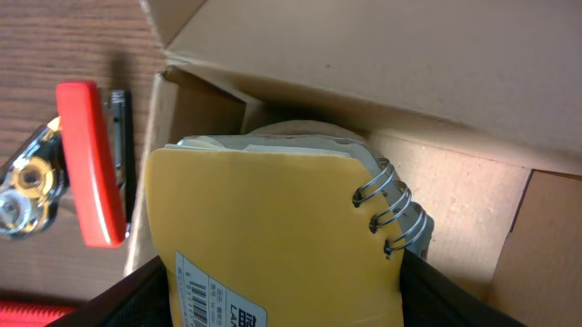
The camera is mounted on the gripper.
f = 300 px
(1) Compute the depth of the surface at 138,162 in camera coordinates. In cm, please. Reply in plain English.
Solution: Seen from the camera, the surface at 138,162 lies at a depth of 20.5 cm.
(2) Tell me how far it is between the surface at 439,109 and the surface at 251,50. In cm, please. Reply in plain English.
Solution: The distance of the surface at 439,109 from the surface at 251,50 is about 6.3 cm.
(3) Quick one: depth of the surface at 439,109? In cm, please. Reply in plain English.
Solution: The surface at 439,109 appears at a camera distance of 9.1 cm.
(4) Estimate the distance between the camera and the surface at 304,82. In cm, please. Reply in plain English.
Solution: The surface at 304,82 is at a depth of 9.1 cm.
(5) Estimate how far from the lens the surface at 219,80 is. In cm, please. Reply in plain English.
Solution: The surface at 219,80 appears at a camera distance of 10.9 cm.
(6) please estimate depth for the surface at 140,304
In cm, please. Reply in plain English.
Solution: The distance between the lens and the surface at 140,304 is 6.4 cm.
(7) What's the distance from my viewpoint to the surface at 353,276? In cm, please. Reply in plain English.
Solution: The surface at 353,276 sits 7.4 cm from the camera.
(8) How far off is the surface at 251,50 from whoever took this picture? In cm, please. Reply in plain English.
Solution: The estimated depth of the surface at 251,50 from the camera is 9.6 cm.
